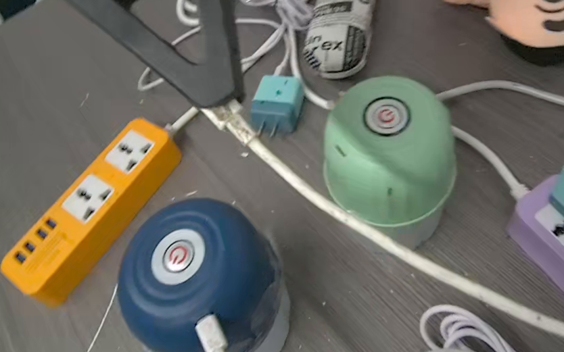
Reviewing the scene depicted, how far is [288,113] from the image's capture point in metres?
0.41

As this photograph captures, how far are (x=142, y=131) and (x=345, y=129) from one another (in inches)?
8.79

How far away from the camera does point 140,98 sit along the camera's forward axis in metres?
0.49

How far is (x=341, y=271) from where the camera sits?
0.35 meters

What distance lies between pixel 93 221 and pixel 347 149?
231 mm

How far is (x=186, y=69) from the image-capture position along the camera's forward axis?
6.24 inches

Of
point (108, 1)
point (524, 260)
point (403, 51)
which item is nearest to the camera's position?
point (108, 1)

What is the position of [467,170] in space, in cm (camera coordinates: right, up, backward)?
(15.5, 0.5, -36.4)

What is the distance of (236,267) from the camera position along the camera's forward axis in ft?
0.82

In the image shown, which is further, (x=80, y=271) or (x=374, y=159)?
(x=80, y=271)

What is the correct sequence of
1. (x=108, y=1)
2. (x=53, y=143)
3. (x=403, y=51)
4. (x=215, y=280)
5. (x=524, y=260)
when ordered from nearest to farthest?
(x=108, y=1), (x=215, y=280), (x=524, y=260), (x=403, y=51), (x=53, y=143)

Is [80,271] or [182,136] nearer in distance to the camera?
[80,271]

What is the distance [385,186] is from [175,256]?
0.12 meters

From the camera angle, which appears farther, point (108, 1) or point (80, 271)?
point (80, 271)

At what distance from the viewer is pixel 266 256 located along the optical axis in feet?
0.89

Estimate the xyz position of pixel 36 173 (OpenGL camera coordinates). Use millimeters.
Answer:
(-238, 4, -475)

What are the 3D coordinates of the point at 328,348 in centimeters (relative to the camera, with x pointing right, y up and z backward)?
(3.4, -11.1, -32.6)

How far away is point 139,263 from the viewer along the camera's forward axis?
26.2 centimetres

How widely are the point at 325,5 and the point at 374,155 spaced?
0.23 meters

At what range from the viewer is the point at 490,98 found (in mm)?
392

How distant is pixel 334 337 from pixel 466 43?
289 millimetres

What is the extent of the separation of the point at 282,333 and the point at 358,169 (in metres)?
0.12

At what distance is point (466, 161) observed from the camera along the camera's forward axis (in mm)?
367
